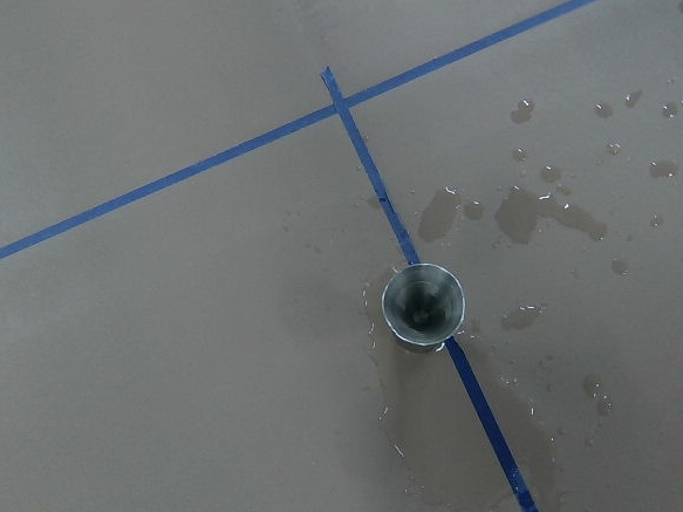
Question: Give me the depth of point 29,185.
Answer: Estimated at 19.6 inches.

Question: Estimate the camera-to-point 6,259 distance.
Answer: I'd estimate 19.0 inches.

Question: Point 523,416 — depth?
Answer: The camera is 15.8 inches from point 523,416.

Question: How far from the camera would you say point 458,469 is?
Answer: 15.7 inches.

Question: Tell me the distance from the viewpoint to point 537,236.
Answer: About 17.0 inches.

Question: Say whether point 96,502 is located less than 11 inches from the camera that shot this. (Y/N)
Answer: N

